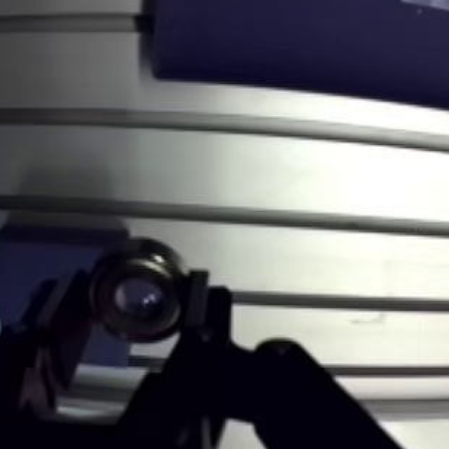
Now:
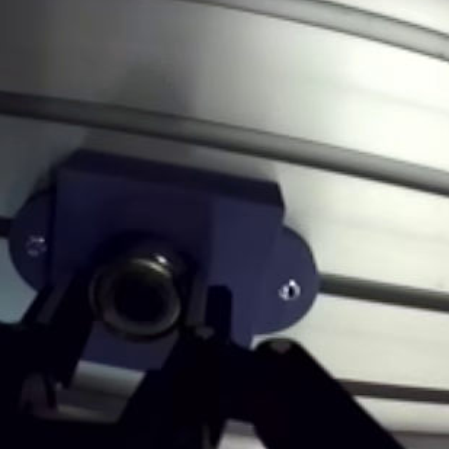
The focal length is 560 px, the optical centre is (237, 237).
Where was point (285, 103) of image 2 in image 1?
[123, 180]
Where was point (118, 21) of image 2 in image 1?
[13, 142]
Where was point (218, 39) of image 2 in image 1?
[74, 146]
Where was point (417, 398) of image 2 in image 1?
hidden
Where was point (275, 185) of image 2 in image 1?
[126, 233]
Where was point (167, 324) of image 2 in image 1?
moved
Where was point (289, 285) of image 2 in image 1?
hidden
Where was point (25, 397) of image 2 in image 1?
on the gripper
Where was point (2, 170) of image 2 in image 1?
out of view
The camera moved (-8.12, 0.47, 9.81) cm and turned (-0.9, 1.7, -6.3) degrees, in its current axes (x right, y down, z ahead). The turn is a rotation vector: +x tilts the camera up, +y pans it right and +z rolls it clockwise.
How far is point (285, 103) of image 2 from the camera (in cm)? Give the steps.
Match in image 1: (123, 180)
Lens distortion: small
Corrected for the turn = (123, 180) rotated by (0.9, -1.7, 6.3) degrees = (113, 158)
Parallax in x = 113 - 285 = -172 px
Pixels from centre = 113 - 237 = -124 px
Depth = (focal length · move right - pixels from centre · move ahead) / parallax = (560 · (-8.12) - (-124) · 9.81) / (-172) = (-4547.2 - (-1216.44)) / (-172) = -3330.76 / (-172) = 19.4 cm
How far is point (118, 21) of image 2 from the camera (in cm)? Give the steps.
Match in image 1: (13, 142)
Lens distortion: too large to triangulate
Depth ≈ 17.6 cm
